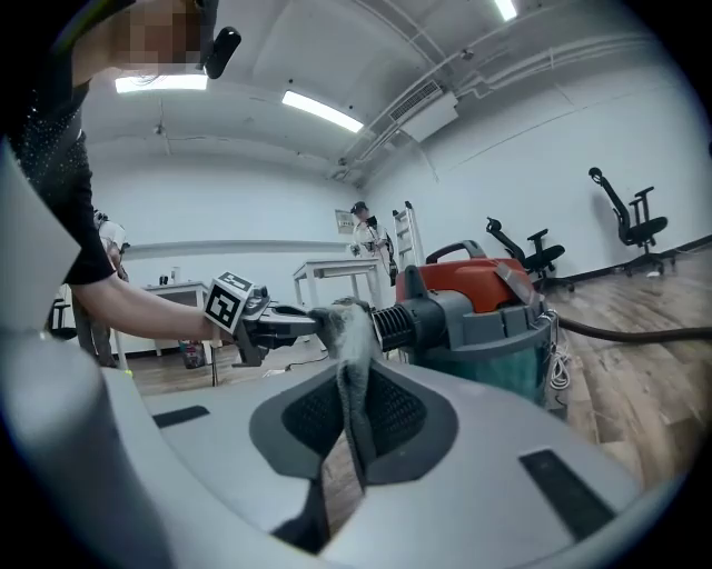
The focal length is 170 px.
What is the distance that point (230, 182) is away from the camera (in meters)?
2.273

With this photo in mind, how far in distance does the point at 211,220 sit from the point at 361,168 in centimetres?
325.4

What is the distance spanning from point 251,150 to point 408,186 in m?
3.132

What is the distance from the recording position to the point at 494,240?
2067 mm

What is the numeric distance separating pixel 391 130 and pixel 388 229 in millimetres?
2015

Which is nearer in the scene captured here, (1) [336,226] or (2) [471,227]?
(2) [471,227]

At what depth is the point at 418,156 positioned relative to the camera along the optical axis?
278.6 centimetres

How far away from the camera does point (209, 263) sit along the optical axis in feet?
6.855

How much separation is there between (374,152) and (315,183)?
1478mm

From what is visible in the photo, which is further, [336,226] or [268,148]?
[336,226]

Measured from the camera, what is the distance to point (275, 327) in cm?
26.2

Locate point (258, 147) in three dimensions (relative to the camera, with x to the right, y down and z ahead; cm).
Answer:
(-182.4, -245.7, 233.2)

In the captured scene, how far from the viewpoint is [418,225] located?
9.966 feet

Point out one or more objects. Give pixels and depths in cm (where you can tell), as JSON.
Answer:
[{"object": "fabric", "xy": [350, 333]}, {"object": "vacuum", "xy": [480, 300], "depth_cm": 20.5}]

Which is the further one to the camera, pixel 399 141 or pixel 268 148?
pixel 399 141

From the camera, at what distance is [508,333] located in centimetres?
17.4

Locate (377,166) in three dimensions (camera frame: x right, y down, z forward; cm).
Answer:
(46.4, -272.7, 352.5)

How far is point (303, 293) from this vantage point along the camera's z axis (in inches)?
115.69
